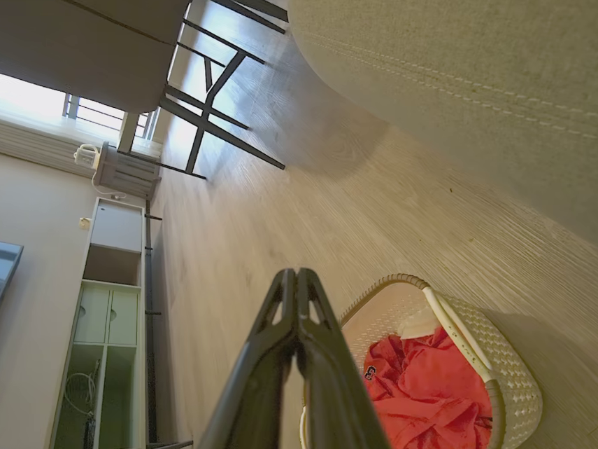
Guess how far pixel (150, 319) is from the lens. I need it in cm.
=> about 228 cm
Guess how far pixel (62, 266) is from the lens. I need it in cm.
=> about 235 cm
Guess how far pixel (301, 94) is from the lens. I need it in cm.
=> about 110 cm
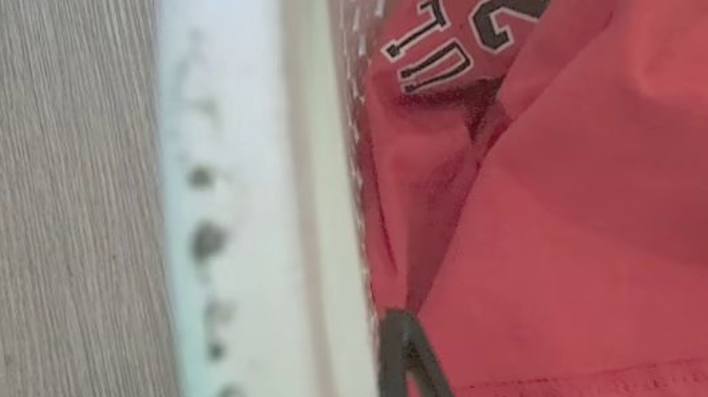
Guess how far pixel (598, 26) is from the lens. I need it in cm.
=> about 14 cm
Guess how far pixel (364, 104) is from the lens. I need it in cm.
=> about 17 cm
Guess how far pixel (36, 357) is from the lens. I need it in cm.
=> about 34 cm
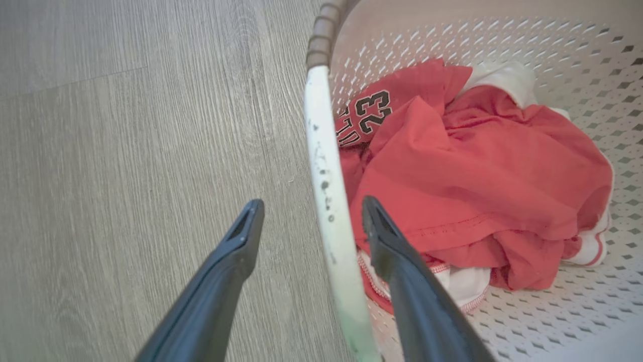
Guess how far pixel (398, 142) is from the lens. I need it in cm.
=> about 18 cm
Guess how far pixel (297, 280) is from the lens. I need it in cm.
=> about 24 cm
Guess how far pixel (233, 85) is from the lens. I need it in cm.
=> about 26 cm
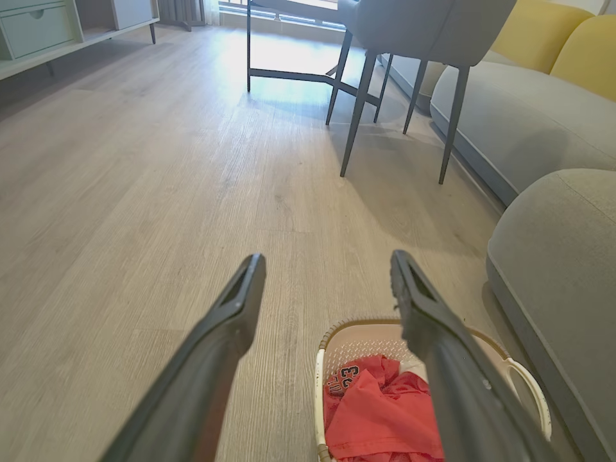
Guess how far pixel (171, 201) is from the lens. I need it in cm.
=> about 92 cm
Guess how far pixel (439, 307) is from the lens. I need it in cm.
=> about 8 cm
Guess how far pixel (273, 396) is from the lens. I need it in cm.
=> about 54 cm
